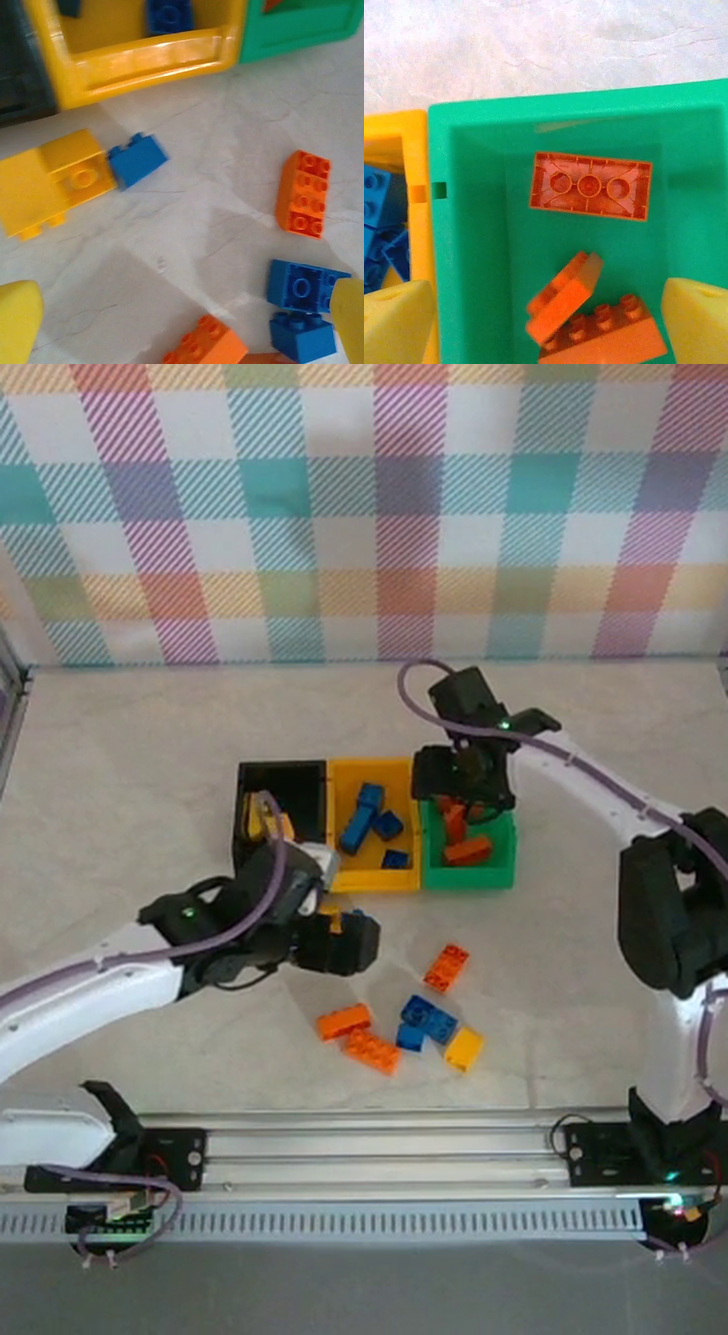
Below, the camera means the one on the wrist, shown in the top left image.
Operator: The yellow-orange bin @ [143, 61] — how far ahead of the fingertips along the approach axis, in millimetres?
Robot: 120mm.
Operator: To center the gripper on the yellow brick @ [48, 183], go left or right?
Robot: Left, judging by the image.
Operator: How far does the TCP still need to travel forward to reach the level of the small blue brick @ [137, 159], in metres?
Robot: The small blue brick @ [137, 159]: 0.096m.
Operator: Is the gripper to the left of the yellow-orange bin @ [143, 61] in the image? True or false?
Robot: False
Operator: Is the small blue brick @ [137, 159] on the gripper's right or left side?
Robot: Left!
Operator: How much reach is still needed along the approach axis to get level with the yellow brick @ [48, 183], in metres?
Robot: Approximately 0.074m.
